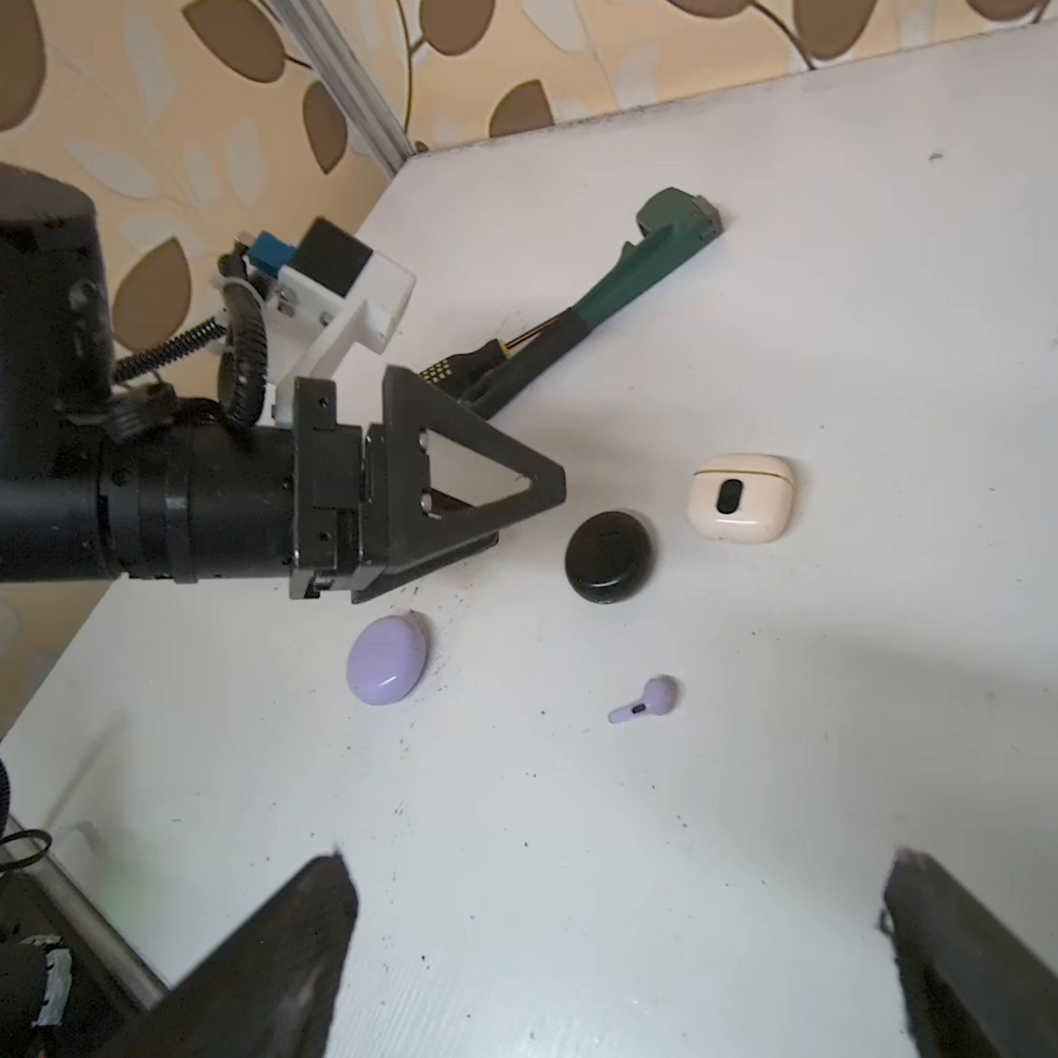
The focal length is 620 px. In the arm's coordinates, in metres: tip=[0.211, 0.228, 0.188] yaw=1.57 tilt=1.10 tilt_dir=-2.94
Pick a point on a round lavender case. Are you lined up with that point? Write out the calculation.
Round lavender case: at (389, 651)
Going straight down, the gripper lands at: (792, 945)
Error right in the picture ≈ -0.200 m
Error up in the picture ≈ 0.138 m
Picture right, in the arm's axes = (cos(yaw), sin(yaw)) = (cos(1.57), sin(1.57)) = (0.001, 1.000)
Picture up, in the arm's axes = (-sin(yaw), cos(yaw)) = (-1.000, 0.001)
Move = error right * picture right + error up * picture up = -0.200 * (0.001, 1.000) + 0.138 * (-1.000, 0.001) = (-0.138, -0.200) m
Goal = tip + move = (0.211, 0.228) + (-0.138, -0.200) = (0.073, 0.028) m
Length of the move = sqrt((-0.138)^2 + (-0.200)^2) = 0.243 m
Lined up (within 0.02 m)? 0.243 >= 0.02, so no
